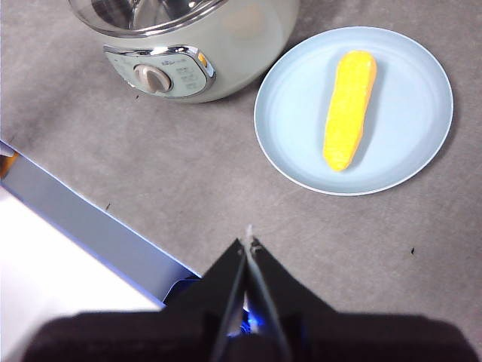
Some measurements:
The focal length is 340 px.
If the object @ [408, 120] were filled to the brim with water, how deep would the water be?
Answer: roughly 1.9 centimetres
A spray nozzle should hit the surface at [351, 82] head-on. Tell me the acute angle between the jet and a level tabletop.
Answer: roughly 80°
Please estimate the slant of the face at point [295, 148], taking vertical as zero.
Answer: roughly 86°
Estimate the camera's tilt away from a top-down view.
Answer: roughly 25°
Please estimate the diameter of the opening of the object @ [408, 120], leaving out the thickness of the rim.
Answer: roughly 19.1 centimetres
